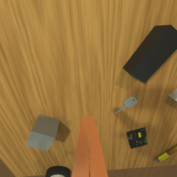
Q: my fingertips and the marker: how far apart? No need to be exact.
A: Approx. 15 in
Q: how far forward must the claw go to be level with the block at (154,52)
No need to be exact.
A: Approx. 3 in
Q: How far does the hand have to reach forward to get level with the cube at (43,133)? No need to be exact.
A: Approx. 2 in
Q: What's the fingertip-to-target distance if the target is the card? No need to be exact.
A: Approx. 10 in
